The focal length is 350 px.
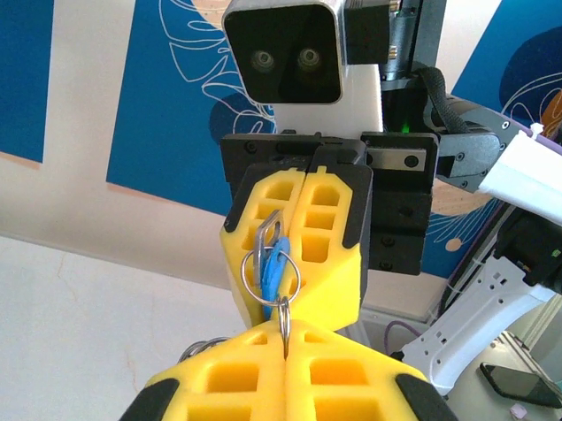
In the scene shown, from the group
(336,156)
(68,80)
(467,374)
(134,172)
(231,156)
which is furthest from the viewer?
(467,374)

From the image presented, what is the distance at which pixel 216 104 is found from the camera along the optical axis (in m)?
0.599

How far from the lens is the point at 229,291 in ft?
2.298

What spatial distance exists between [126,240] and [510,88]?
2.576 ft

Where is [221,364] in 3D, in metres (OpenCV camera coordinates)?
(-0.012, 0.032, 0.071)

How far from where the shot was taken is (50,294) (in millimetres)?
547

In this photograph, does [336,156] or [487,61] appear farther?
[487,61]

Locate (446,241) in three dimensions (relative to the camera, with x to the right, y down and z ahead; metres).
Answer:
(0.365, 0.067, 0.763)

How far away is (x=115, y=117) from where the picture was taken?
597 millimetres

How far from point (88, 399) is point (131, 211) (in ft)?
1.128

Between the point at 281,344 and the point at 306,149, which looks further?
the point at 306,149

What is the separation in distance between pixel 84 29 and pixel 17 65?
0.419ft

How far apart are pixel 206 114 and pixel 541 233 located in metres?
0.513

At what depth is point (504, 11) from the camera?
560 millimetres

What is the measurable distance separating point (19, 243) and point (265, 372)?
28.11 inches

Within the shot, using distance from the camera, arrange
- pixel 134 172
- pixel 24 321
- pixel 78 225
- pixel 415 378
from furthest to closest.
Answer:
pixel 78 225 > pixel 134 172 > pixel 24 321 > pixel 415 378

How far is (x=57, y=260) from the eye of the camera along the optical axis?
24.03 inches

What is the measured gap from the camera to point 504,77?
60.8 cm

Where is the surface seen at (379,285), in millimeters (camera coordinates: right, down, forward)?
(228, 173, 805)

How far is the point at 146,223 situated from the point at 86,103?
0.797 ft

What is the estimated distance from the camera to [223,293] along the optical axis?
27.12 inches

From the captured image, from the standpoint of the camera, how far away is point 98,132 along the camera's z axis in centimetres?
60.7

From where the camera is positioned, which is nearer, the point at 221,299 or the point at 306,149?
the point at 306,149
